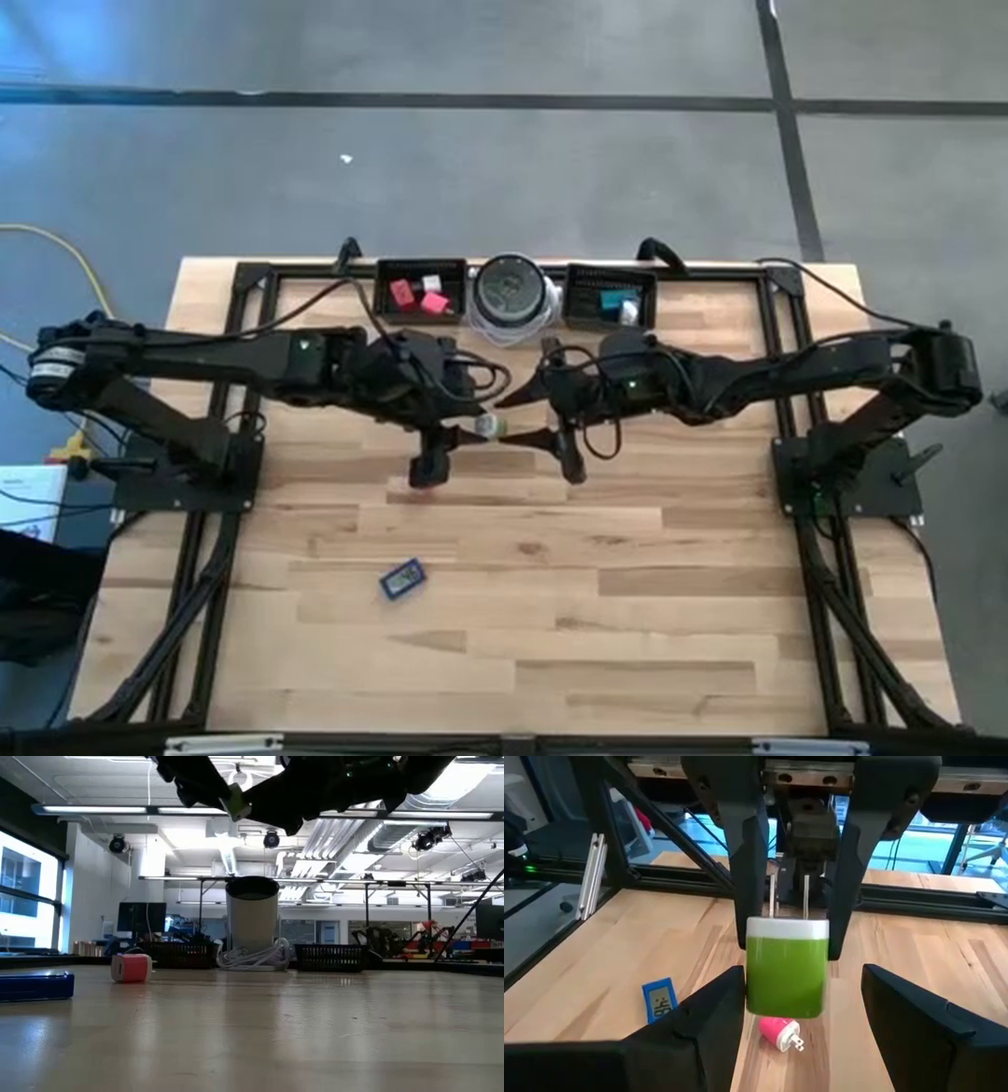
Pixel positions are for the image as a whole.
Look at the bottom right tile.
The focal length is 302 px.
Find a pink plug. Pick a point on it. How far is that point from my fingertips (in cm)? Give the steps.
Where the fingertips would meet: at (809, 975), depth ≈ 10.9 cm
Pink plug: at (779, 1032), depth ≈ 30.9 cm
Ahead = object depth - fingertip depth = 30.9 - 10.9 = 20.0 cm
Right of the fingertips ≈ -1.1 cm
Down from the fingertips ≈ 9.4 cm
Distance = √(ahead² + right² + down²) = √(20.0² + (-1.1)² + 9.4²) = 22.1 cm
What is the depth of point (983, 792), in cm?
13.2
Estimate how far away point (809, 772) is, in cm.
12.4
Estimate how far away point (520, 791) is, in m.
1.80
